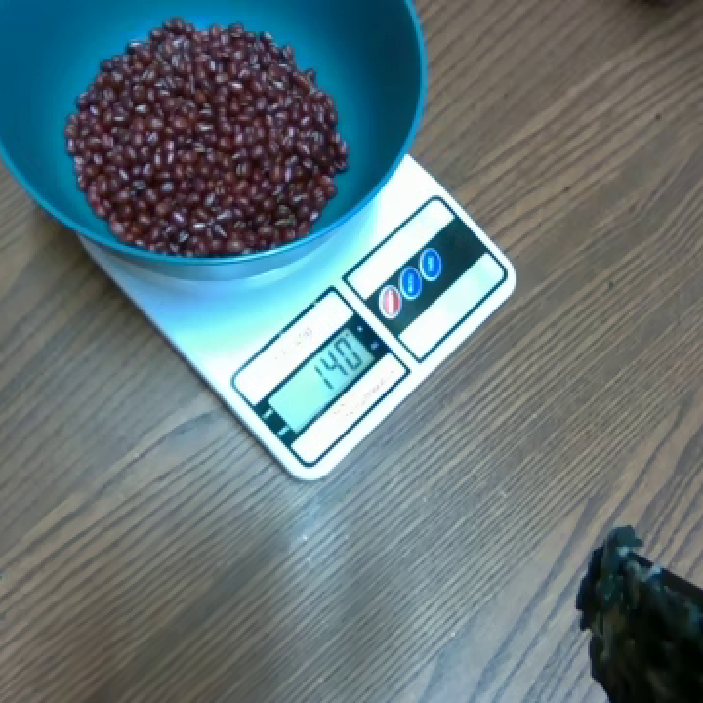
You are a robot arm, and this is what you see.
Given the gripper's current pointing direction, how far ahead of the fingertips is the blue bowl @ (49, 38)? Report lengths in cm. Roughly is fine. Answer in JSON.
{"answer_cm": 23}
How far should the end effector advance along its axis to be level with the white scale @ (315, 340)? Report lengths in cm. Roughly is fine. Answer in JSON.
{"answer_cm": 20}
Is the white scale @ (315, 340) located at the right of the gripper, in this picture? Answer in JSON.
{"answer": true}
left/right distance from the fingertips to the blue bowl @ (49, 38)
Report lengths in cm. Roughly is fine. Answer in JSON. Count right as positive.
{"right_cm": -10}
